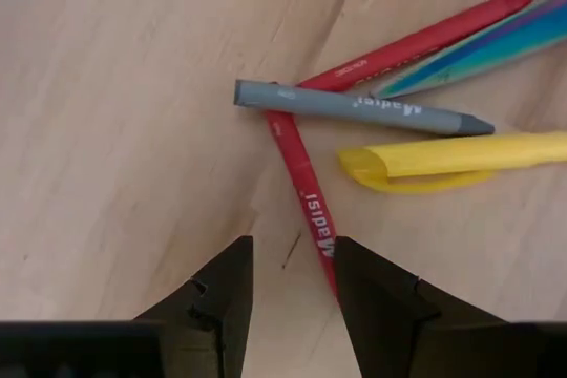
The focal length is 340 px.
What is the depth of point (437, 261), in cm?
11.6
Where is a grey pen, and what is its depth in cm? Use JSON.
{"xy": [259, 95], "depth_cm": 10.2}
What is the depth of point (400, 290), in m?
0.070
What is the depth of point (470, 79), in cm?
11.5
